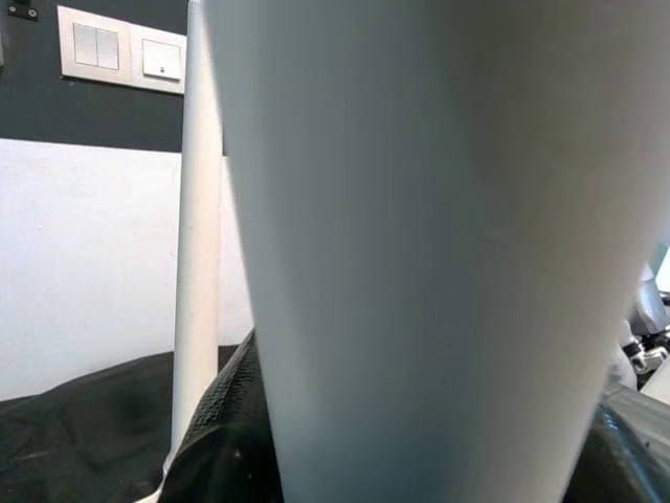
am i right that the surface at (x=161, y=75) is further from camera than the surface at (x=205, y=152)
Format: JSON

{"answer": true}

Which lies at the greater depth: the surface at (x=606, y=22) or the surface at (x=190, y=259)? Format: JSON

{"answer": "surface at (x=190, y=259)"}

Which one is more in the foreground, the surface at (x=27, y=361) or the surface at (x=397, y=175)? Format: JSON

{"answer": "surface at (x=397, y=175)"}

